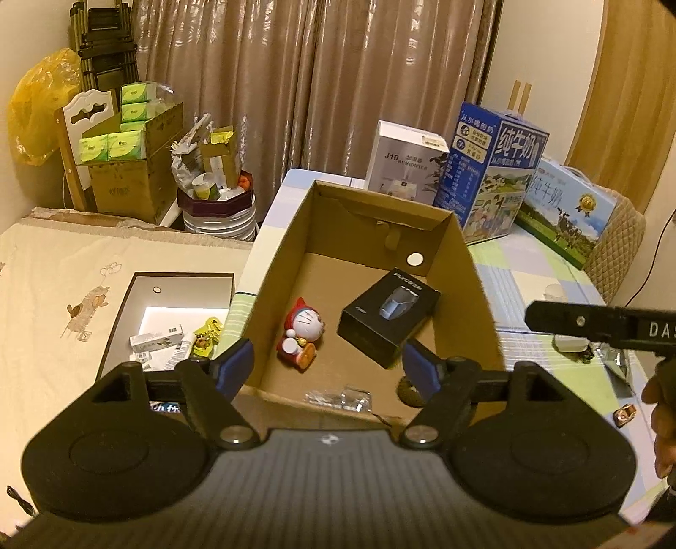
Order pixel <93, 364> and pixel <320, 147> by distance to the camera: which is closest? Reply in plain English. Going with pixel <93, 364>.
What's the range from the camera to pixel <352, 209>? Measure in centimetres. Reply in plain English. Approximately 45.6 centimeters.
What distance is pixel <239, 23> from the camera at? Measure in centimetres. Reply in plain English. It's 117.5 centimeters away.
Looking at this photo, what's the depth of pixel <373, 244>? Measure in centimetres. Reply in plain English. Estimated at 48.5 centimeters.
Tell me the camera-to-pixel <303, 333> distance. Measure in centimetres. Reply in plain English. Pixel <303, 333> sits about 34.2 centimeters away.
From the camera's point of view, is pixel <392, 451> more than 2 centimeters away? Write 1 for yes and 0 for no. 1
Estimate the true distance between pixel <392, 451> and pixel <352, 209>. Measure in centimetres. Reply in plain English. That's roughly 42.0 centimeters.
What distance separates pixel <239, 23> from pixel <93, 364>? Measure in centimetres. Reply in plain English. approx 156.7 centimeters
